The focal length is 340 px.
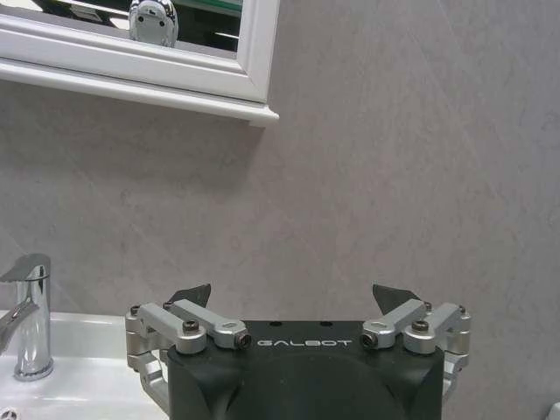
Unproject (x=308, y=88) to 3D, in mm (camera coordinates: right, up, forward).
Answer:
(52, 191, 529)

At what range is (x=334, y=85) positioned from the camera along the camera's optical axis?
532 millimetres

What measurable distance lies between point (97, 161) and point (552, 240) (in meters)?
0.82

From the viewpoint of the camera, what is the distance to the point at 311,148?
55.0 cm

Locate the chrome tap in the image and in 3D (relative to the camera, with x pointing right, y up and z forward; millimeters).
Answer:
[28,316], at (-327, -139, 452)

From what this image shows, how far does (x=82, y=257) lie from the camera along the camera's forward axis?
0.55m

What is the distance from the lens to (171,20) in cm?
45.5

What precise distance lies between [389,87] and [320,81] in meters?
0.11

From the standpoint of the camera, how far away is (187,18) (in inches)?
18.04

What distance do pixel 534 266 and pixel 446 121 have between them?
13.46 inches

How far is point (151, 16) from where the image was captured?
45.4 centimetres

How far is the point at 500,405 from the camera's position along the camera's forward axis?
70.1 centimetres

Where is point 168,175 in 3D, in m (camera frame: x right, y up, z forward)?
(-0.165, 0.057, 0.534)

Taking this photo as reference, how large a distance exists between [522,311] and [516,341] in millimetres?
63

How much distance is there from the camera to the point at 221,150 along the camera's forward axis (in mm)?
534

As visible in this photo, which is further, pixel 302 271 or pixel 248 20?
pixel 302 271
